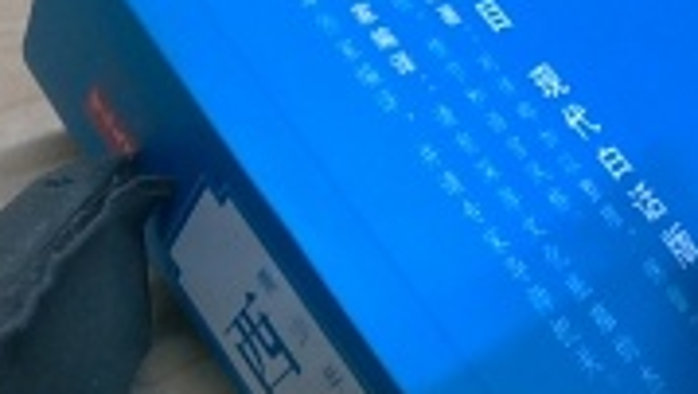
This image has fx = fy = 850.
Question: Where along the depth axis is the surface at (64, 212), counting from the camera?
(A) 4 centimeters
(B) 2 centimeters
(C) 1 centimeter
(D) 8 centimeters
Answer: (D)

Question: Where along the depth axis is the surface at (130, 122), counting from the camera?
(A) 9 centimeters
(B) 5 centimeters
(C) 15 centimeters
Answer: (A)

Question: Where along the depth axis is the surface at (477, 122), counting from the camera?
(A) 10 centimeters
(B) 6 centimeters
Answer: (A)

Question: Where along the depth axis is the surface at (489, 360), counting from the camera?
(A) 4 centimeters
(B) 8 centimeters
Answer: (B)

